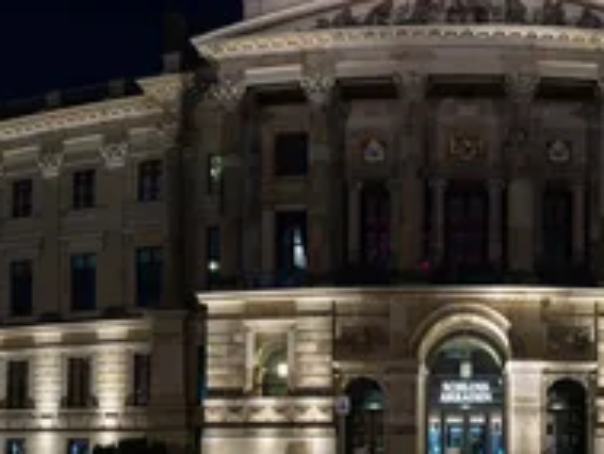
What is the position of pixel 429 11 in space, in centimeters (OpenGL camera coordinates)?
(562, 949, -5979)

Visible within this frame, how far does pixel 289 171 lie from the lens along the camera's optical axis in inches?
2515

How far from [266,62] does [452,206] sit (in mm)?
10597

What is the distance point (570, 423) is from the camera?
191ft

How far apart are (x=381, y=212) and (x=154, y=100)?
48.3 feet

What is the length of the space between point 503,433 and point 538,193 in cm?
1061

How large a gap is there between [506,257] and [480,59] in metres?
8.74

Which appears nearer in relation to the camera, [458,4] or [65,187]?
[458,4]

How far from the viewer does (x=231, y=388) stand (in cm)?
6072

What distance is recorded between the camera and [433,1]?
197 feet

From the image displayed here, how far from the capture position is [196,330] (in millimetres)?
68028

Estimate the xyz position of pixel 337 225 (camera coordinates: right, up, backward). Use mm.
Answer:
(1571, 75, -60030)

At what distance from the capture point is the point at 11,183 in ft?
258

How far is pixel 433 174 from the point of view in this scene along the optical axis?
59749mm

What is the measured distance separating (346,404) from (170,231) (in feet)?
55.3

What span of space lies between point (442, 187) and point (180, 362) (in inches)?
664

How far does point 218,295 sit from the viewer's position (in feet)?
199

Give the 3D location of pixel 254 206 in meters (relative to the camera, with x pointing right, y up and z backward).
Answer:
(-2.12, 0.95, -62.68)

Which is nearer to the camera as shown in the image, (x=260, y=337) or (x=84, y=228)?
(x=260, y=337)

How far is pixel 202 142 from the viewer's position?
68022mm

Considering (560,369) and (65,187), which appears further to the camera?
(65,187)
